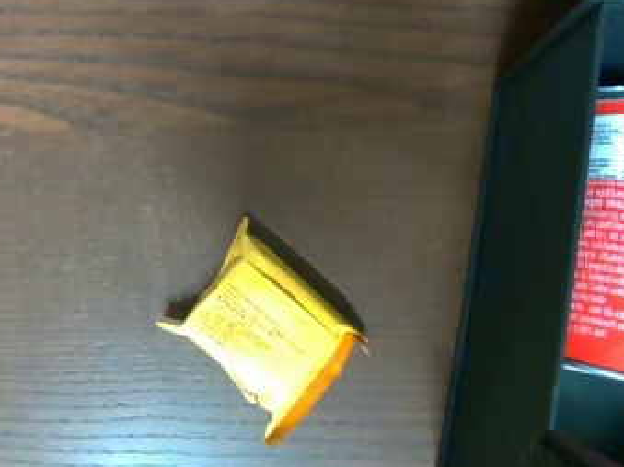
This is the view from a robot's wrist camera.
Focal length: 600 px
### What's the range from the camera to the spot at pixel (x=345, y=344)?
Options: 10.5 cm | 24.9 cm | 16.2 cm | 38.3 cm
24.9 cm

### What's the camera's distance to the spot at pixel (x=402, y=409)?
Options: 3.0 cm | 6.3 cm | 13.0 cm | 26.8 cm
26.8 cm

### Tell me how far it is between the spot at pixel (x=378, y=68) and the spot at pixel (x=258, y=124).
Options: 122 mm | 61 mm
61 mm

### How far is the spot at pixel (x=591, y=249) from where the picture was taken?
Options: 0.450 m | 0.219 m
0.219 m

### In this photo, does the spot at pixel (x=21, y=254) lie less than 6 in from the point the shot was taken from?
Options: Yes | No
No

